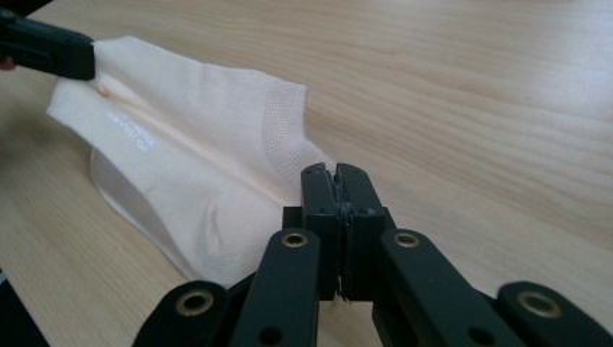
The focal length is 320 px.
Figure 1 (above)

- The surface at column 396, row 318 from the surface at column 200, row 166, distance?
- around 12.2 cm
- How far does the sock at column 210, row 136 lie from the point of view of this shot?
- around 15.2 cm
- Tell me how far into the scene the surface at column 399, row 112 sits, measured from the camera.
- around 18.9 cm
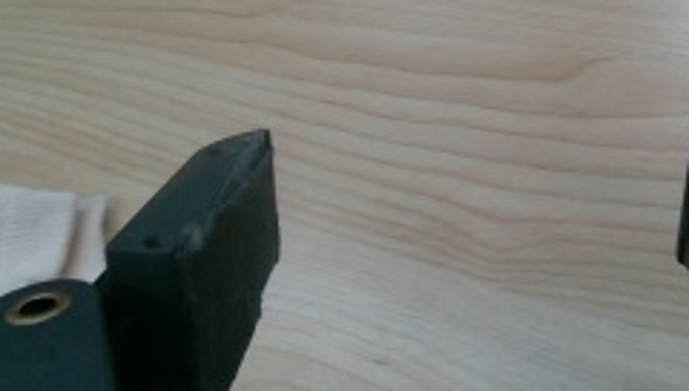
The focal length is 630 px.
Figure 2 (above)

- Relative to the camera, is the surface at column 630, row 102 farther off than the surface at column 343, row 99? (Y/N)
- N
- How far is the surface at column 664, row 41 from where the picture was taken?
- around 18.0 cm
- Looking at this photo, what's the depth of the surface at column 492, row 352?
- around 14.0 cm
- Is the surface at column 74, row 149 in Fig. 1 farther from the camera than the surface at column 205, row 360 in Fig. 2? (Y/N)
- Y
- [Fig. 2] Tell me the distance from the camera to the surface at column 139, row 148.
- around 21.8 cm
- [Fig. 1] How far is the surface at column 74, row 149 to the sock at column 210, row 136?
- around 14.7 cm
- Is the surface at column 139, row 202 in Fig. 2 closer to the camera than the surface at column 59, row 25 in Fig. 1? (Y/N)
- Y
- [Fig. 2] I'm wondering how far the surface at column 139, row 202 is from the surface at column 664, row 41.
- around 17.0 cm
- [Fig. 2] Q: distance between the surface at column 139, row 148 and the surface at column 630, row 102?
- around 15.8 cm
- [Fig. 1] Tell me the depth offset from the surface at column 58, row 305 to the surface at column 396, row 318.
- around -9.4 cm
